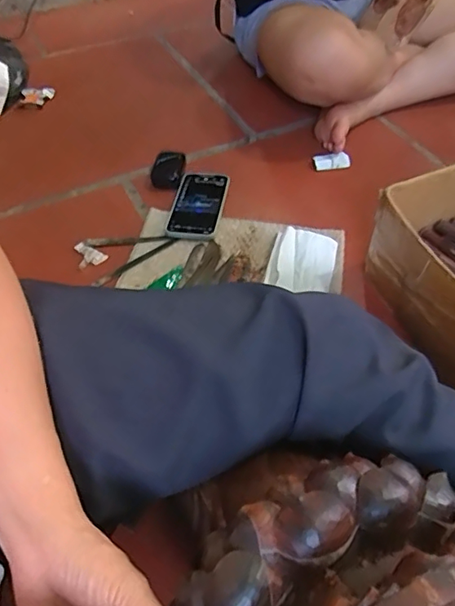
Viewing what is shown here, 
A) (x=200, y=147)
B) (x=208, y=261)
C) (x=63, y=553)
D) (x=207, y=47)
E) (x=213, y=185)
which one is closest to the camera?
(x=63, y=553)

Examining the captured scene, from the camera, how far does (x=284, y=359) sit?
0.380 m

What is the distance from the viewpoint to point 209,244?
761mm

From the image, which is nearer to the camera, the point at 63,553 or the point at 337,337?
the point at 63,553

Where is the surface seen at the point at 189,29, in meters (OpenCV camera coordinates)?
(-0.088, -0.639, 1.166)

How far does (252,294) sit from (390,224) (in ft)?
0.885

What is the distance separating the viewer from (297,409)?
388 millimetres

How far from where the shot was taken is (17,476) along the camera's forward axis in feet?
1.077

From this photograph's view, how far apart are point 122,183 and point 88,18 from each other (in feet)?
2.275

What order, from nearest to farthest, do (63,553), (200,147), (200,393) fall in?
1. (63,553)
2. (200,393)
3. (200,147)

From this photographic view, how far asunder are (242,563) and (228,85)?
97.9 cm

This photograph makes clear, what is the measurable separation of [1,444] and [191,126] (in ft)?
2.641

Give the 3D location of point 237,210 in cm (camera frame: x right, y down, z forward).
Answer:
(1.7, -15.6, 84.9)

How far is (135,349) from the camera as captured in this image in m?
0.378

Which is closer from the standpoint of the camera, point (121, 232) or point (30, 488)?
point (30, 488)

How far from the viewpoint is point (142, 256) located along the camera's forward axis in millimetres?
751

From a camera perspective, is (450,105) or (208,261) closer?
(208,261)

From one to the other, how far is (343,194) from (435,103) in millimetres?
345

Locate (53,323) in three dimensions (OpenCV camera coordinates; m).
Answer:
(-0.130, 0.014, 0.390)

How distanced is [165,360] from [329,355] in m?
0.122

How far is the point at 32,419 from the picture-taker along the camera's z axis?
343 mm

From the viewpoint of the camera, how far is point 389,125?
38.13 inches

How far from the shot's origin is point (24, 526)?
1.059 feet
